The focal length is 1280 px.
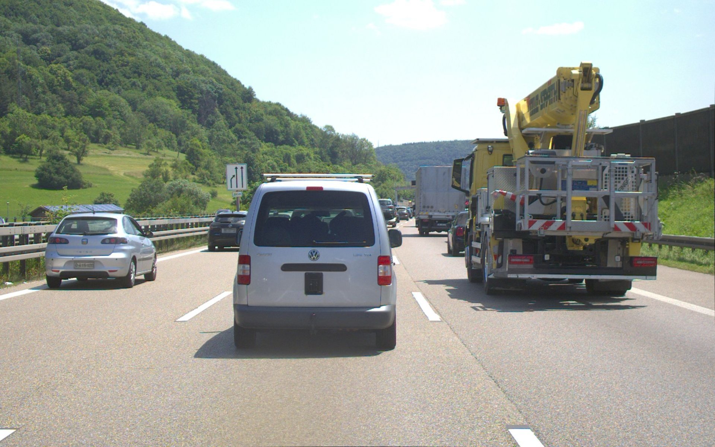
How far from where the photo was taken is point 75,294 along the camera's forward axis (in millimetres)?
22048

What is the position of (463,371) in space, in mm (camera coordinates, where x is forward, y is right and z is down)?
(11884, 1005, 1414)

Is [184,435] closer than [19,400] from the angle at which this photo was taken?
Yes

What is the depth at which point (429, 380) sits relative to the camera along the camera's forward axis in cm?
1132

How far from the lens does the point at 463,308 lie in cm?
1918

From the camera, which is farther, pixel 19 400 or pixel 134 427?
pixel 19 400

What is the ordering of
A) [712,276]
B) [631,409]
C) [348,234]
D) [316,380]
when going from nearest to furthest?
[631,409], [316,380], [348,234], [712,276]

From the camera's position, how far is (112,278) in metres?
23.7

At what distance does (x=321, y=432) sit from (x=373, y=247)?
453 cm

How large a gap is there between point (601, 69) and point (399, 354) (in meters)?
8.06

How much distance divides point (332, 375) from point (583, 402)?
2571 mm

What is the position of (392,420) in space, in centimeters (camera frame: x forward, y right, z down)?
(911, 27, 143)

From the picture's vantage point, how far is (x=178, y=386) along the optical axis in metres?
10.9

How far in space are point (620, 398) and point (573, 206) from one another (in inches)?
450

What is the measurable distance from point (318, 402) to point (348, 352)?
137 inches

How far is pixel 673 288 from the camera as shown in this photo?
24026 millimetres

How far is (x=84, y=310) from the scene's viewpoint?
18658 mm

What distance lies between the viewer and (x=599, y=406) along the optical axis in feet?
32.2

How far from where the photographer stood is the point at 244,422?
9141 mm

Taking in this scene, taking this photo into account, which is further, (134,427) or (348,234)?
(348,234)

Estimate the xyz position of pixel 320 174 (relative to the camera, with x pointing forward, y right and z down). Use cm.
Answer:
(1378, -37, -47)

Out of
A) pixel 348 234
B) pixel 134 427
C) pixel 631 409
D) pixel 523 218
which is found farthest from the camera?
pixel 523 218

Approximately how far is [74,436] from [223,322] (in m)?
8.36
